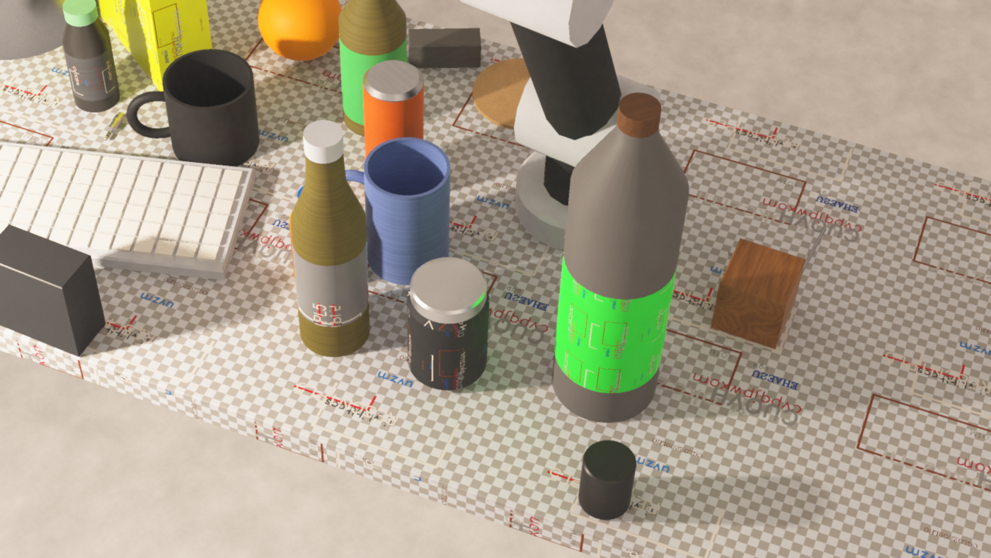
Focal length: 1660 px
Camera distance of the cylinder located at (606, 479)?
1.27 metres

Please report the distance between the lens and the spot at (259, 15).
1.63 metres

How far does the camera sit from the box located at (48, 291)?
1.35 metres

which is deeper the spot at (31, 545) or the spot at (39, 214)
The spot at (31, 545)

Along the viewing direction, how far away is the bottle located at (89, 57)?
1.55 metres

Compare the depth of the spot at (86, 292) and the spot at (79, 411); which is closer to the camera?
The spot at (86, 292)

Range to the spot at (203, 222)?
1.48 metres

